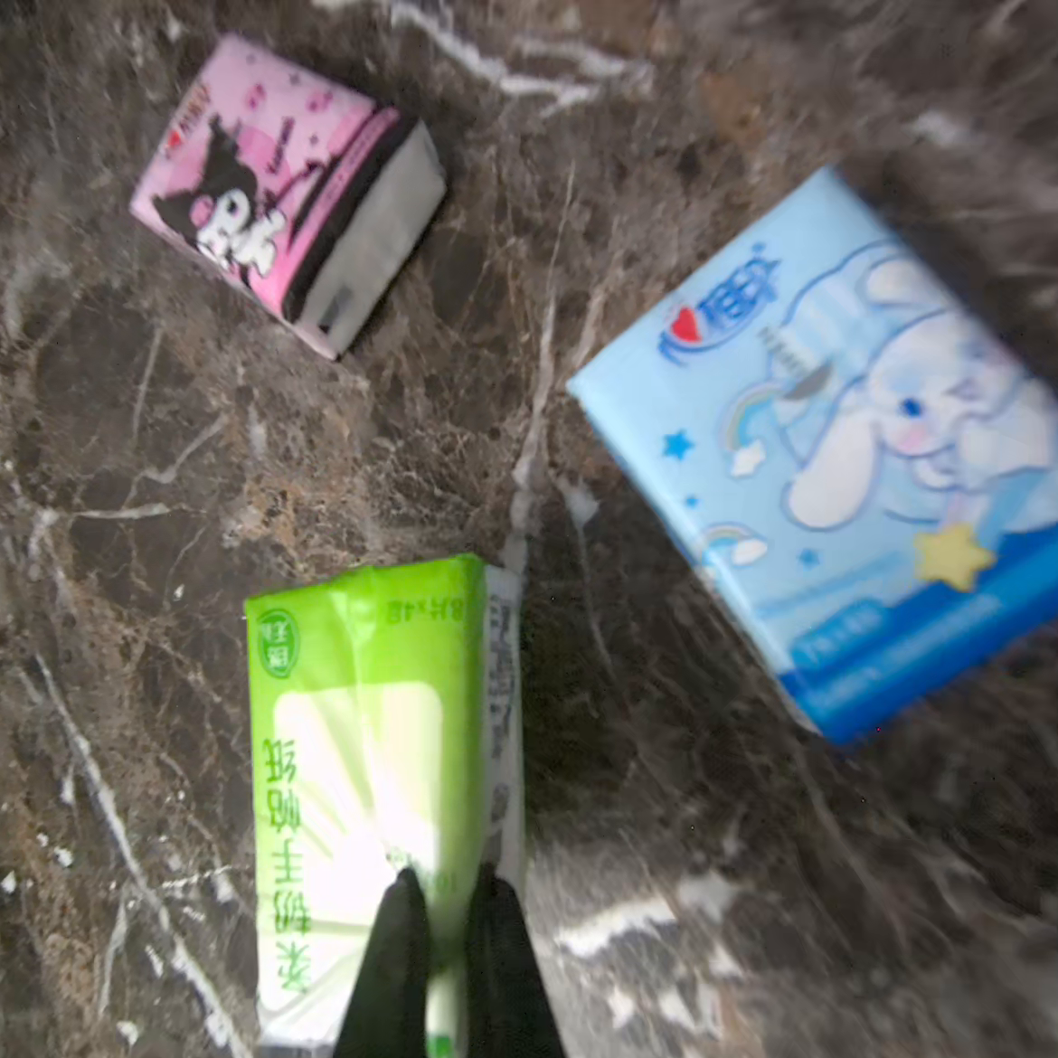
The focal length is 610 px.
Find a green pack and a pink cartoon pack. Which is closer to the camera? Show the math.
Green pack: pixel (385, 653), depth ≈ 9.8 cm
Pink cartoon pack: pixel (295, 186), depth ≈ 14.6 cm
Compare the depths: 9.8 < 14.6
Closer to the camera: green pack
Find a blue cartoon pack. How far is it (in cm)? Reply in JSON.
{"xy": [879, 487], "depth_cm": 9.2}
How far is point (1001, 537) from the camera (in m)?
0.09
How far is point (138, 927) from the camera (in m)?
0.18
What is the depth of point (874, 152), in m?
0.12
